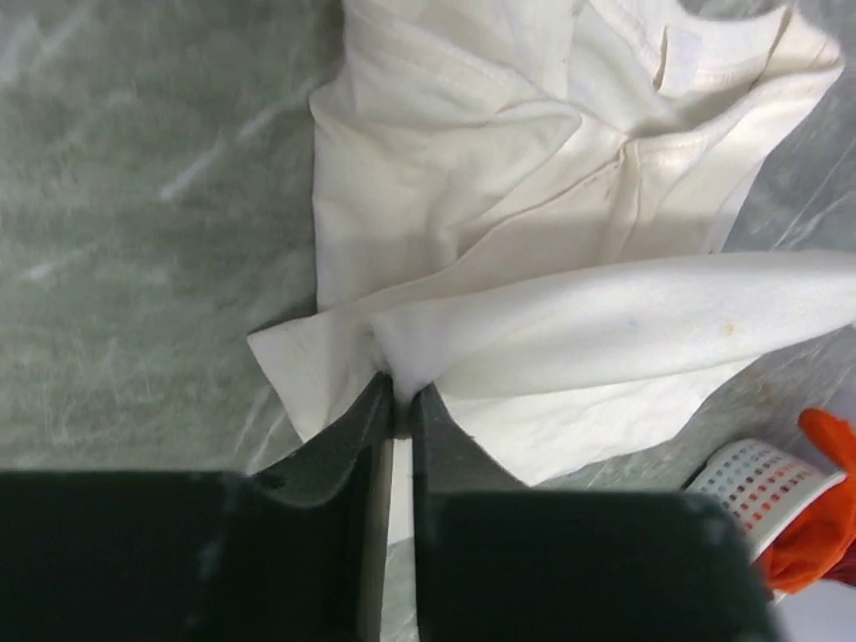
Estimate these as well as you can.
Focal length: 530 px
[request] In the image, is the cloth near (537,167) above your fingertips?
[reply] Yes.
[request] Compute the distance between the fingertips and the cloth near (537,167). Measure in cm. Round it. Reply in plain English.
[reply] Approximately 11 centimeters.
